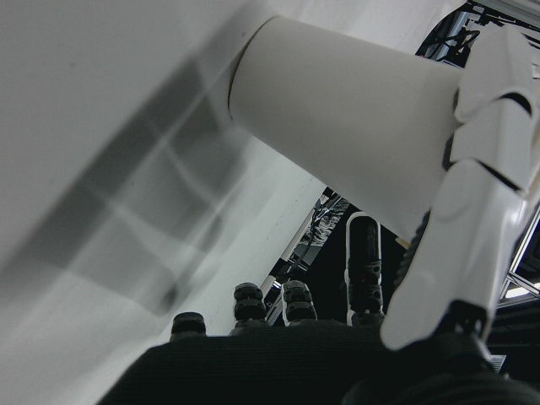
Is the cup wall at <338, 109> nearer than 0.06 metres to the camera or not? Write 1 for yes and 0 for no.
0
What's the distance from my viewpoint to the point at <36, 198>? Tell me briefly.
0.108 metres.
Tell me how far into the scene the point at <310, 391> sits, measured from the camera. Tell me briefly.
Roughly 0.080 metres.
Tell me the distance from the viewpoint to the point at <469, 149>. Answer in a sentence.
It's 0.084 metres away.
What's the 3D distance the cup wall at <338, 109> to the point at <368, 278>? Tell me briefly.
Estimated: 0.111 metres.
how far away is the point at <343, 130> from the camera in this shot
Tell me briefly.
0.136 metres from the camera.
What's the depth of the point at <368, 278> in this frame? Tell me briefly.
Looks like 0.214 metres.
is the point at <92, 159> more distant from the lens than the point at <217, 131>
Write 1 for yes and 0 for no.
0
